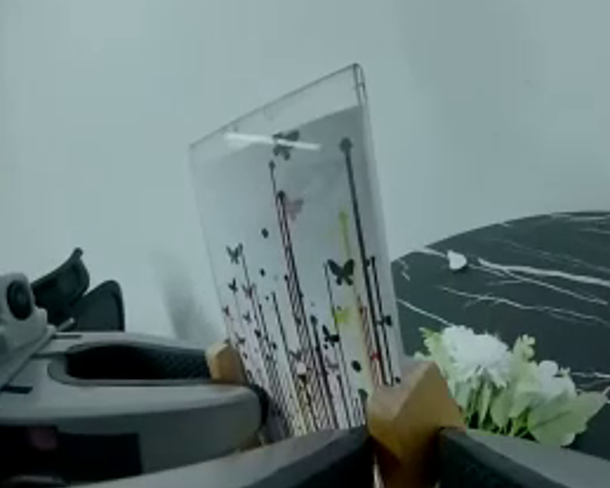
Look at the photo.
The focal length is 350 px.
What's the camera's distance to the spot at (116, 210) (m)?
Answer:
Approximately 1.255 metres.
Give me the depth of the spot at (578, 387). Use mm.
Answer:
Approximately 263 millimetres.
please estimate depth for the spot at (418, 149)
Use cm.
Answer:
Approximately 73.9 centimetres.
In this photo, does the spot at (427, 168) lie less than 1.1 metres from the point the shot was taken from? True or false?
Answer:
True.
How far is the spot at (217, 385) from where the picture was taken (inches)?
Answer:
Approximately 5.5 inches.
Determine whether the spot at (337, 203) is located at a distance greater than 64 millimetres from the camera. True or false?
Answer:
True.
